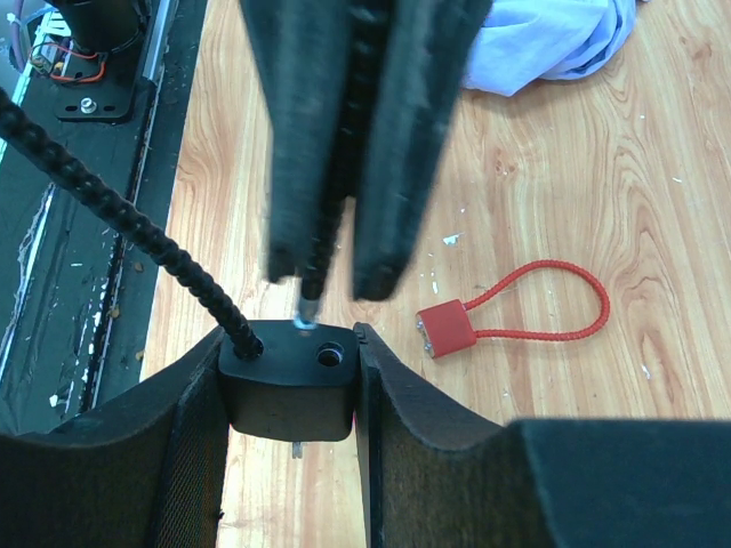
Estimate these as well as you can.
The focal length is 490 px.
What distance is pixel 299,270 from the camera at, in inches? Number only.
2.6

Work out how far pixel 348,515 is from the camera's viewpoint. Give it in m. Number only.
0.309

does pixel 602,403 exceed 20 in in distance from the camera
no

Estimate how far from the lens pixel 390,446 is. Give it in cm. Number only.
7.1

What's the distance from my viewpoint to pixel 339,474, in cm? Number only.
31.9

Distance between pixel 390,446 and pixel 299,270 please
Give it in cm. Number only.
2.9

